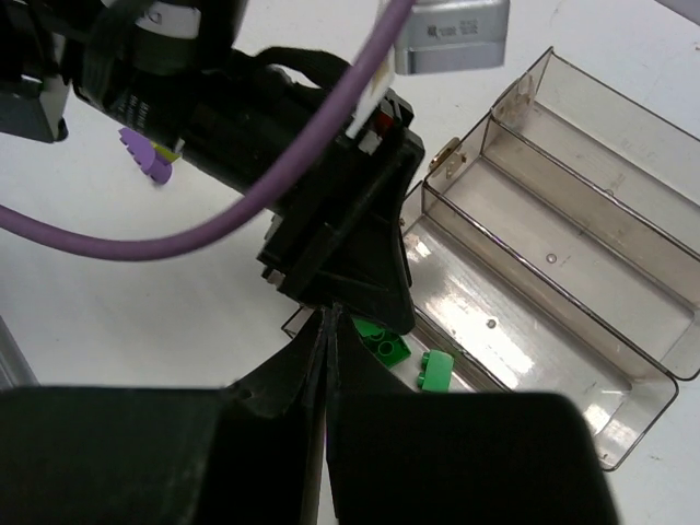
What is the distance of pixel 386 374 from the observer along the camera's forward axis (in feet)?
0.287

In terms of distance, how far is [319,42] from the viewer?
469 millimetres

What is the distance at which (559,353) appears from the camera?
0.345 meters

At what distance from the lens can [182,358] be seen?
1.301 feet

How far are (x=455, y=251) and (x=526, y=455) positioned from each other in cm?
36.1

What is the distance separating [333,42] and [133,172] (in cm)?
25.9

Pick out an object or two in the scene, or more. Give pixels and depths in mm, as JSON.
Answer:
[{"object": "purple lego", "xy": [148, 153], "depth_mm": 428}]

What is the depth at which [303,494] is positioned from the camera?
0.226 feet

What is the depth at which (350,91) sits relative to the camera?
0.115m

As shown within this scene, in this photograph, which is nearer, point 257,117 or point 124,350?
point 257,117

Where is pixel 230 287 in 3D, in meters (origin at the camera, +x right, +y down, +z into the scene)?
(-0.114, 0.017, 0.408)

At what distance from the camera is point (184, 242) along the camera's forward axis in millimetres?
134

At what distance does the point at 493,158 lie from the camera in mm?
398

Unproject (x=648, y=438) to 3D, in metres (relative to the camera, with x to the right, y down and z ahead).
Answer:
(0.225, 0.128, 0.321)

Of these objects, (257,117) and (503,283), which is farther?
(503,283)

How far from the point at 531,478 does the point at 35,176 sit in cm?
59.9

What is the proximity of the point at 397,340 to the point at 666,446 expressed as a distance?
21.4 cm

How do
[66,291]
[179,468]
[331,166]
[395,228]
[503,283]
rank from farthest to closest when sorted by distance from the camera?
[66,291], [503,283], [395,228], [331,166], [179,468]
